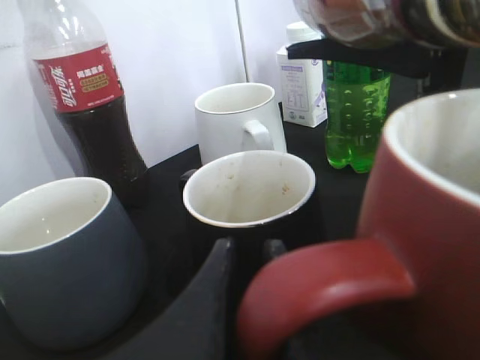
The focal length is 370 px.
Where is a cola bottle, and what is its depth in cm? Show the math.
Pixel: (94, 112)
Opposite edges: (54, 109), (122, 87)
Span in the image = √((122 − 54)² + (109 − 87)²) = 71 px
Actual span ≈ 5.8 cm
Depth = focal length × actual span / span in the image = 370 × 5.8 / 71 = 30.2 cm
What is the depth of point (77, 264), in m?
0.208
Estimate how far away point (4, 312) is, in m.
0.268
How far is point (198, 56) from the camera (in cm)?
44.6
